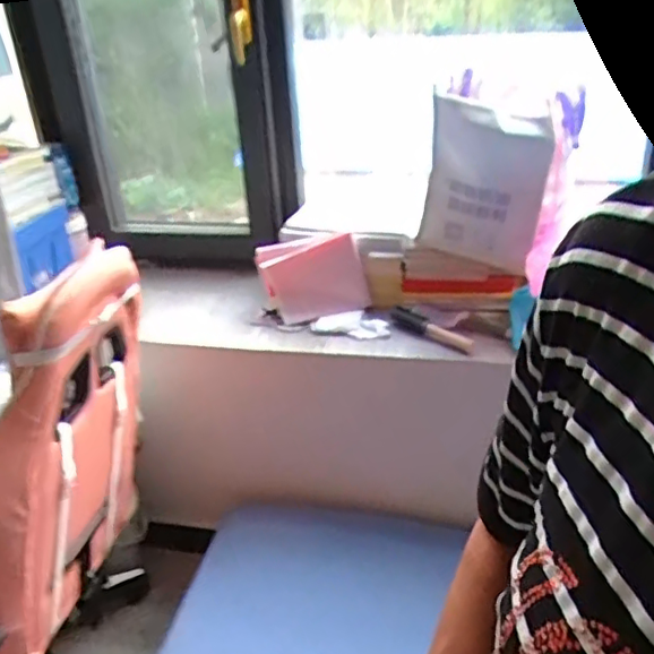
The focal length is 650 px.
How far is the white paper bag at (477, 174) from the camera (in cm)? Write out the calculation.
Opposite edges: (495, 109), (461, 256)
Real span ≈ 33.5 cm
Apparent span = √((495 - 461)² + (256 - 109)²) = 151 px
Distance = focal length × real span / apparent span = 650 × 33.5 / 151 = 144.2 cm
